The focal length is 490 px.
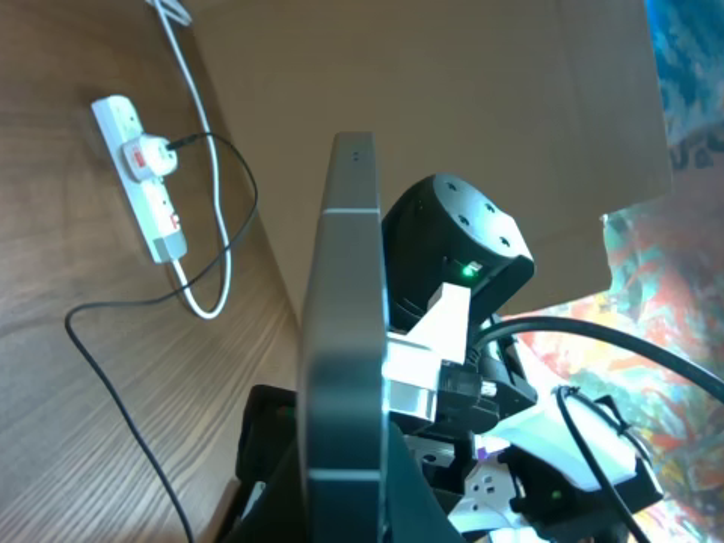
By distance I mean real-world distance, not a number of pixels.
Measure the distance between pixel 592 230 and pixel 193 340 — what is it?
0.74 metres

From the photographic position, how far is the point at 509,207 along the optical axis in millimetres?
944

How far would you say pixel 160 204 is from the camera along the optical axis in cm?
59.9

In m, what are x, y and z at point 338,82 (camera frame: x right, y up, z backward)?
(-0.044, 0.354, -0.914)

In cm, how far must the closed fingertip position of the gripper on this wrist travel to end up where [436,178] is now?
16.7

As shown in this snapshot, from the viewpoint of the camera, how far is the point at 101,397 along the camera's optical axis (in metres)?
0.46

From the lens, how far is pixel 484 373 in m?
0.28

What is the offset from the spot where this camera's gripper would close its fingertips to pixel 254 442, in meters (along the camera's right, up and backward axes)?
(-0.041, -0.036, -0.104)

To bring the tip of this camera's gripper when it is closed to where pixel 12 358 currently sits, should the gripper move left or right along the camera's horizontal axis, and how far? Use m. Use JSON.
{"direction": "left", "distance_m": 0.272}

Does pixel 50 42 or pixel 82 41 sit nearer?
pixel 50 42

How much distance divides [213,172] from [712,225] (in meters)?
1.92

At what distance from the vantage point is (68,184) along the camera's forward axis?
19.12 inches

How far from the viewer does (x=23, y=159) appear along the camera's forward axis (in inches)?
17.19

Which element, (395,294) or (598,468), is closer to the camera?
(395,294)

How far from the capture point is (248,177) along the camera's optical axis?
982 millimetres

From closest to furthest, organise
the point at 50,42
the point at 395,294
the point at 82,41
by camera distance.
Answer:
the point at 395,294 → the point at 50,42 → the point at 82,41

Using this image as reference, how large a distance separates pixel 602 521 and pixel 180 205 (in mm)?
623

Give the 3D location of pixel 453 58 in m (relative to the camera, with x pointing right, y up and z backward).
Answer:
(0.166, 0.389, -0.892)

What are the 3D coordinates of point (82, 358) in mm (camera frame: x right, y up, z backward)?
(-260, -81, -445)

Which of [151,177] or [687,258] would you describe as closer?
[151,177]

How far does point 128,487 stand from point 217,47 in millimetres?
778

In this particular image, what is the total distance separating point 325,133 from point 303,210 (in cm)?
15.6

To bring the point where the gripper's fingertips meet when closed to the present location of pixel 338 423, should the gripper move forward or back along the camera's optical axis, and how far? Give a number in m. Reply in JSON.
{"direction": "back", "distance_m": 0.039}

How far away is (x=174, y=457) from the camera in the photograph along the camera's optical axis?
21.19 inches

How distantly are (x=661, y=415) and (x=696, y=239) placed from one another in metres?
0.83

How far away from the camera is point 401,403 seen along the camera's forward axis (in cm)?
15.0

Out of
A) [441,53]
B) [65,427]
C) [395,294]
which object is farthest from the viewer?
[441,53]
